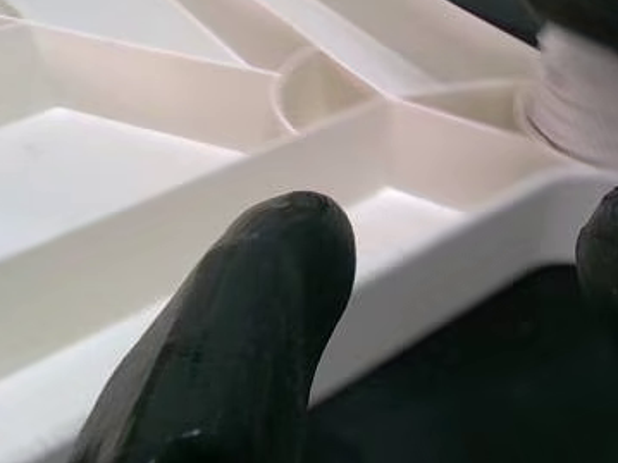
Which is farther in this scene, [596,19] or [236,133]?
[236,133]

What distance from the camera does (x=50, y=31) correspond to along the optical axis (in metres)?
0.20

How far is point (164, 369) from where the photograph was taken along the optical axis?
0.214ft

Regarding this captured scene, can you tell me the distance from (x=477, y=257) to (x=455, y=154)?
0.03 metres

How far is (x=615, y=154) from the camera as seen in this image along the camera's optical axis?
0.466ft

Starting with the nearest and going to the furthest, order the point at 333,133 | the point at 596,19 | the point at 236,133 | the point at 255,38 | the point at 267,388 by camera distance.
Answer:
the point at 267,388, the point at 596,19, the point at 333,133, the point at 236,133, the point at 255,38

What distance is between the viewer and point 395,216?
169mm

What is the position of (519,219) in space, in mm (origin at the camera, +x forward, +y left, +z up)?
(144, -44, 2)

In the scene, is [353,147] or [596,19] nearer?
[596,19]

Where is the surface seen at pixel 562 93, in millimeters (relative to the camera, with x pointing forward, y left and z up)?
(144, -55, 30)

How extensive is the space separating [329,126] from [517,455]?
80 millimetres

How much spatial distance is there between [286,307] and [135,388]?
18 mm

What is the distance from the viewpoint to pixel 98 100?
0.701ft

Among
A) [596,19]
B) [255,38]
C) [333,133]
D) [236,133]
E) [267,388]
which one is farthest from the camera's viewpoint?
[255,38]

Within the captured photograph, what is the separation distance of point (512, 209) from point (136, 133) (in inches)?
4.75

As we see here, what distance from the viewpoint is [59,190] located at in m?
0.20

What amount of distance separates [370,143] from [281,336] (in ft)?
0.33

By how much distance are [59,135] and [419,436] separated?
140 mm

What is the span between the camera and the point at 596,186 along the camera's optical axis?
15.3 cm

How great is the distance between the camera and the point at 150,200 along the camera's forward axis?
5.67 inches

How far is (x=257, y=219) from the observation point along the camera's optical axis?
9.1 centimetres

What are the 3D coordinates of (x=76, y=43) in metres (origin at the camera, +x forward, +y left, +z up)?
(0.200, 0.063, 0.052)

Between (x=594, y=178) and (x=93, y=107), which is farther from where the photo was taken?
(x=93, y=107)
